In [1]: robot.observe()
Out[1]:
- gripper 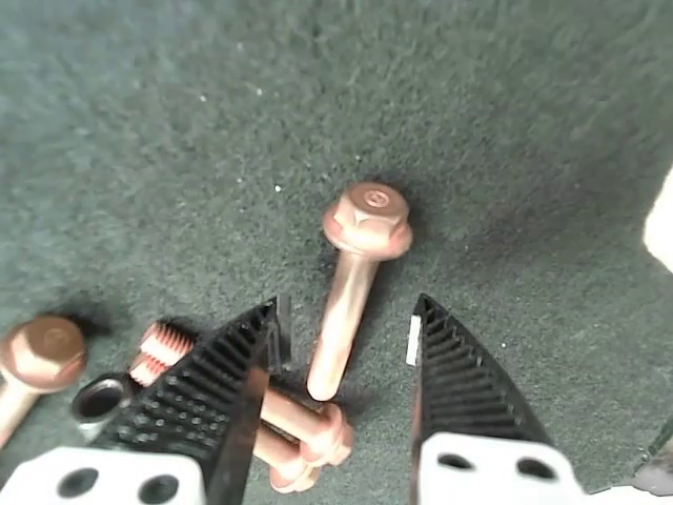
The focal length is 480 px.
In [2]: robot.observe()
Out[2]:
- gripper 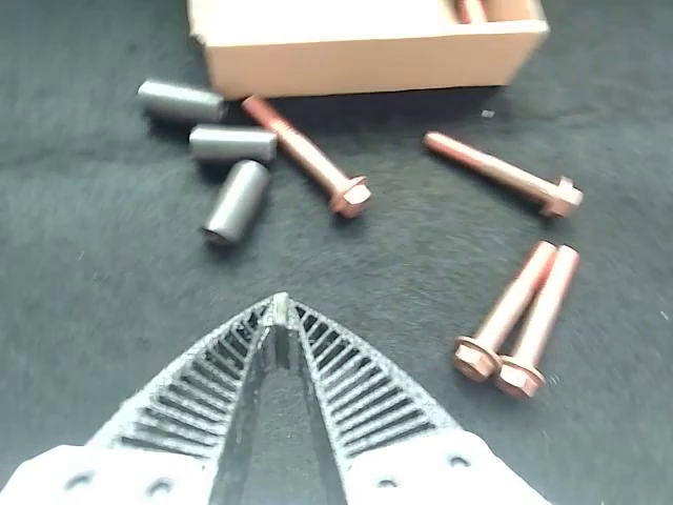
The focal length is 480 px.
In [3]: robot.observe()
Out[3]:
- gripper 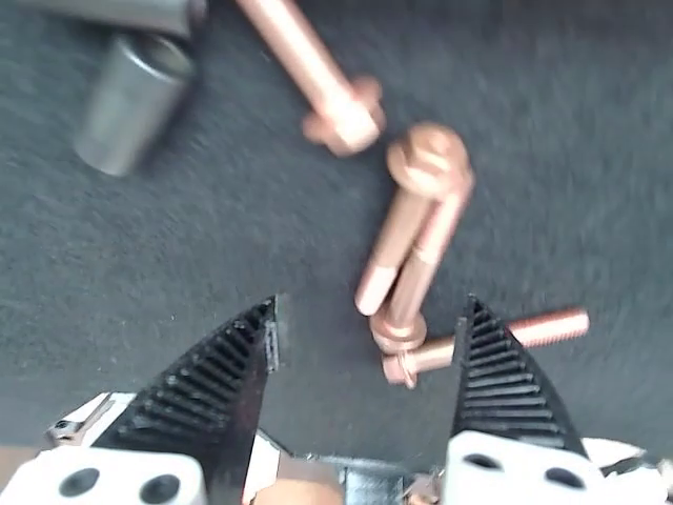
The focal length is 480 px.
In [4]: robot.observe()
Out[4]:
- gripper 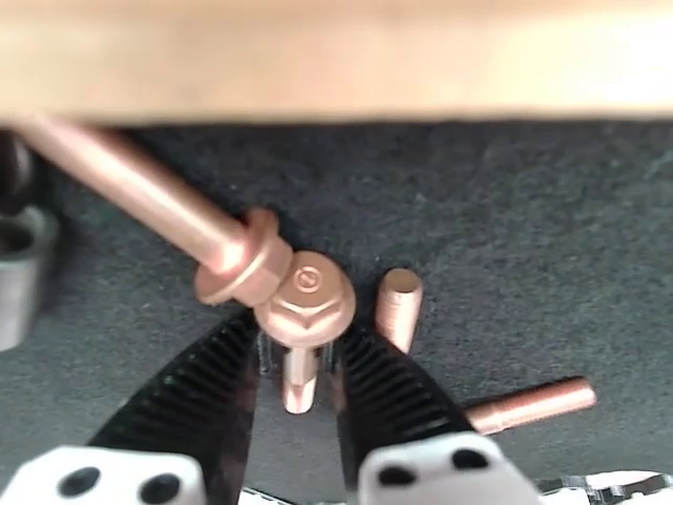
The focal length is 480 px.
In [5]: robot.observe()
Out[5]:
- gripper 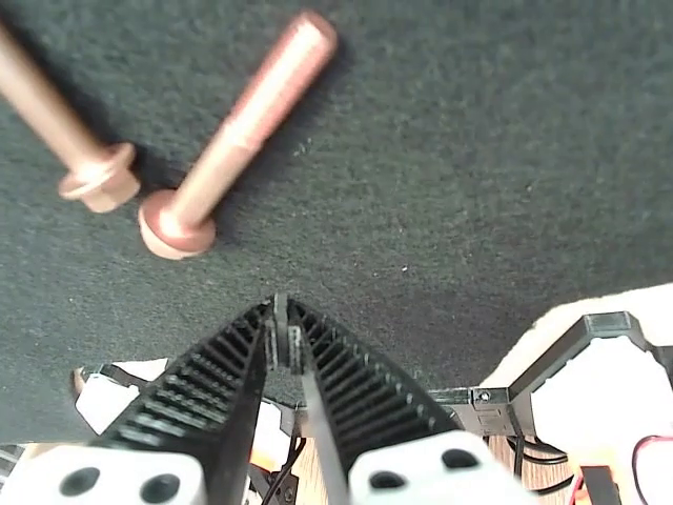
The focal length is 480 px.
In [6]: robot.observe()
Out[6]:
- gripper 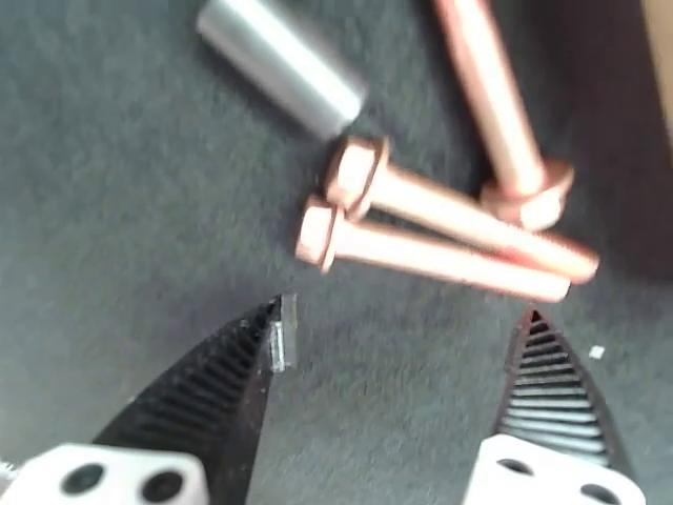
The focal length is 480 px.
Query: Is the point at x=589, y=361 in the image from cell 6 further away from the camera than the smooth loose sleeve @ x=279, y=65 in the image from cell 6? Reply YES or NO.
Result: YES
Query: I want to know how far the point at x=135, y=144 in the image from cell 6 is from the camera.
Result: 0.132 m
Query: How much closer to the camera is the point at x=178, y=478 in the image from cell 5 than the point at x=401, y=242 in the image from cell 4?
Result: 0.032 m
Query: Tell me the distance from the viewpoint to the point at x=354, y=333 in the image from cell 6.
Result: 0.153 m
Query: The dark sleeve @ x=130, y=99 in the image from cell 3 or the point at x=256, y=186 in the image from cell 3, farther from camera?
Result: The point at x=256, y=186 in the image from cell 3
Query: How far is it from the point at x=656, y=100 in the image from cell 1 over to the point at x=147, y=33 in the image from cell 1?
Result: 0.112 m
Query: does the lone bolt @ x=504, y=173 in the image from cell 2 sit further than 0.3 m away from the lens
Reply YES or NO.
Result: NO
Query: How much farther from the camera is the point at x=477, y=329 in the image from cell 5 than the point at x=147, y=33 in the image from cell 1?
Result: 0.067 m
